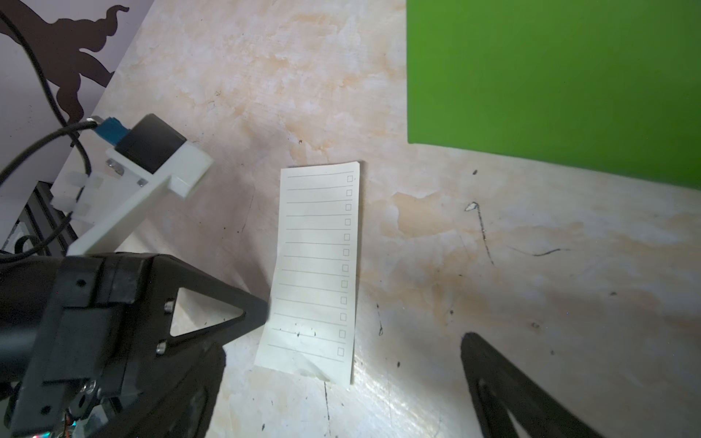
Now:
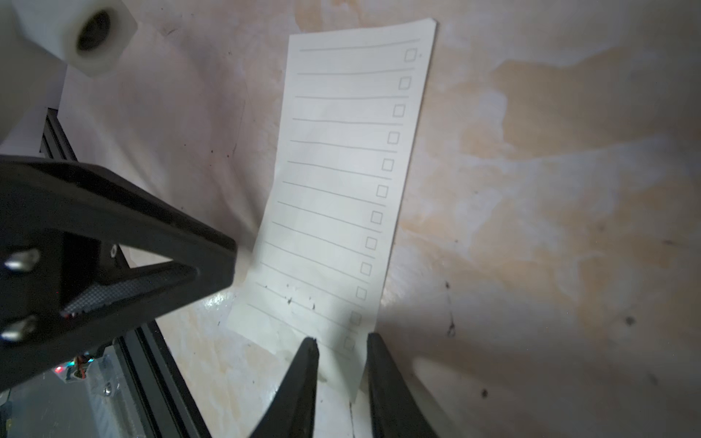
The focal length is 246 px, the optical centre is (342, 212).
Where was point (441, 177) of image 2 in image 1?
[372, 247]
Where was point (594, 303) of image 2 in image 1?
[439, 306]
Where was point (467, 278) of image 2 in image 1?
[387, 300]
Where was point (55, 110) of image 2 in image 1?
[47, 183]
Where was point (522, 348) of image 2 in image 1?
[413, 334]
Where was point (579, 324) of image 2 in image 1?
[434, 317]
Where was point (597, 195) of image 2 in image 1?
[435, 255]
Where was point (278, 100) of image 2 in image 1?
[277, 198]
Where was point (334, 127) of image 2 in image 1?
[313, 218]
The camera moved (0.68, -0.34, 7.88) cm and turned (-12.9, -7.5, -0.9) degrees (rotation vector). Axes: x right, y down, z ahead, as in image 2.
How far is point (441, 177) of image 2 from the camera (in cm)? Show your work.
Match in image 1: (372, 247)
Lens distortion: small
Corrected for the turn = (372, 247) rotated by (12.9, 7.5, 0.9) degrees = (405, 192)
Parallax in x = 405 - 441 = -36 px
Pixels from centre = 405 - 342 = 63 px
Depth = (focal length * move right - pixels from centre * move ahead) / parallax = (246 * 0.68 - 63 * 7.88) / (-36) = (167.28 - 496.44) / (-36) = -329.16 / (-36) = 9.1 cm
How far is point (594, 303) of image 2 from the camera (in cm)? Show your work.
Match in image 1: (439, 306)
Lens distortion: small
Corrected for the turn = (439, 306) rotated by (12.9, 7.5, 0.9) degrees = (470, 252)
Parallax in x = 470 - 594 = -124 px
Pixels from centre = 470 - 342 = 128 px
Depth = (focal length * move right - pixels from centre * move ahead) / parallax = (246 * 0.68 - 128 * 7.88) / (-124) = (167.28 - 1008.64) / (-124) = -841.36 / (-124) = 6.8 cm
